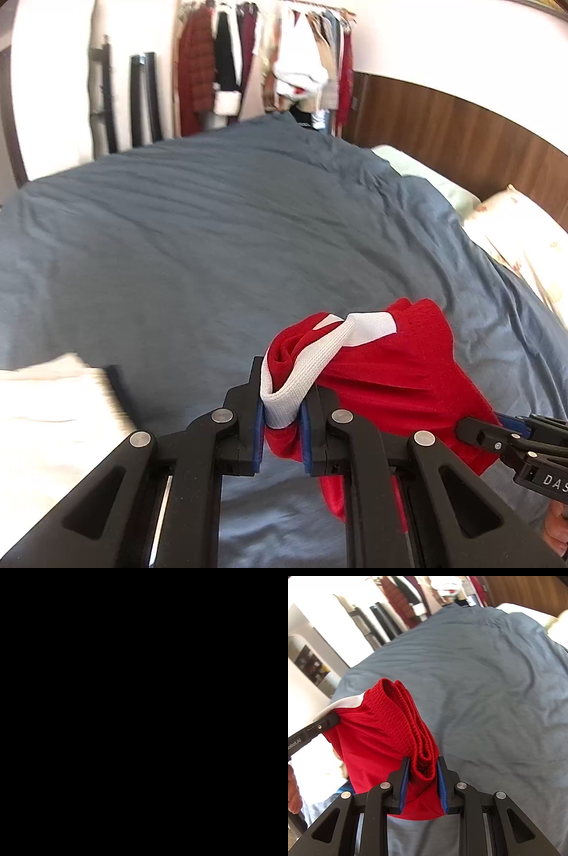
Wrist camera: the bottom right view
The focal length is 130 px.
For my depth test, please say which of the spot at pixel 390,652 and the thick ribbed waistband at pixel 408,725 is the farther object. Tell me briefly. Probably the spot at pixel 390,652.
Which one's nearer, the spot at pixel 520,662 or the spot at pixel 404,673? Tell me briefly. The spot at pixel 520,662, it seems.
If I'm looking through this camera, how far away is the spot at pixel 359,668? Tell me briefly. Roughly 105.7 cm from the viewpoint.
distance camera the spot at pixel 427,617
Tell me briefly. Approximately 107.9 cm.
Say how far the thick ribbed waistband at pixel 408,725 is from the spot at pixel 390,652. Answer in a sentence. They're about 93.3 cm apart.
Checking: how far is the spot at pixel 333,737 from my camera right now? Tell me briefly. Looks like 15.8 cm.
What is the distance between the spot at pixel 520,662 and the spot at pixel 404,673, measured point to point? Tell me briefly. Looks like 45.4 cm.
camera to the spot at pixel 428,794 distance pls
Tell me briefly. About 9.9 cm from the camera.
